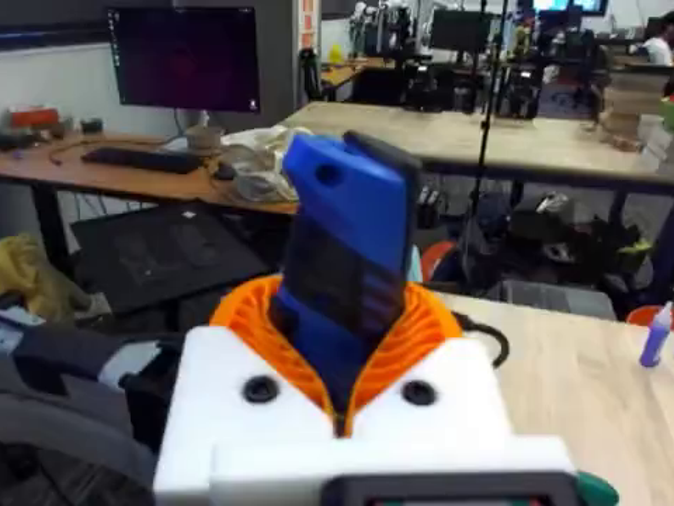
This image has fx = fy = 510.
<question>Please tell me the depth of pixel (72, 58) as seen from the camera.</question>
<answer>7.0 feet.</answer>
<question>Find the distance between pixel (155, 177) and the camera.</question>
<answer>5.2 feet.</answer>
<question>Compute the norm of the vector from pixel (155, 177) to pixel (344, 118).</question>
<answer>3.6 feet.</answer>
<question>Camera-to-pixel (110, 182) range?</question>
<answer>5.1 feet.</answer>
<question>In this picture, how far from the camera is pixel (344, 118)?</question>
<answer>7.9 feet.</answer>
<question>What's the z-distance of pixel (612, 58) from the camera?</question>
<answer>7.1 feet.</answer>
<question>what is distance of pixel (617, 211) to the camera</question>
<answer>7.5 feet.</answer>
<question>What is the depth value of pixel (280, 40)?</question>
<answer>9.1 feet.</answer>
